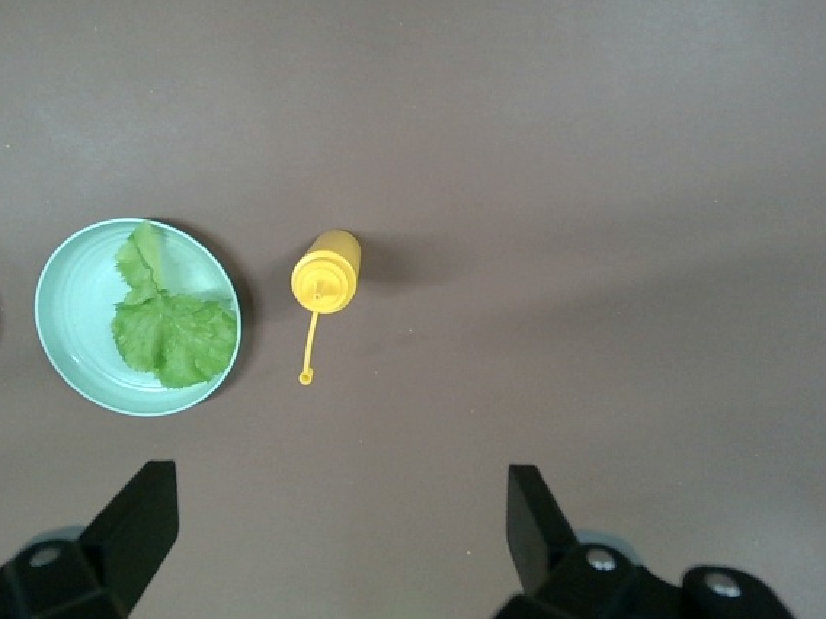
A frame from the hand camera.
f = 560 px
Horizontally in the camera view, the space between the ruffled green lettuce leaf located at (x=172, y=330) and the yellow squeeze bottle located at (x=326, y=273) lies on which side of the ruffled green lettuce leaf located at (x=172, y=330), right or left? Right
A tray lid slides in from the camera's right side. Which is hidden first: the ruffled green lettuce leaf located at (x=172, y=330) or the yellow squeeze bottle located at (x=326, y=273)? The yellow squeeze bottle
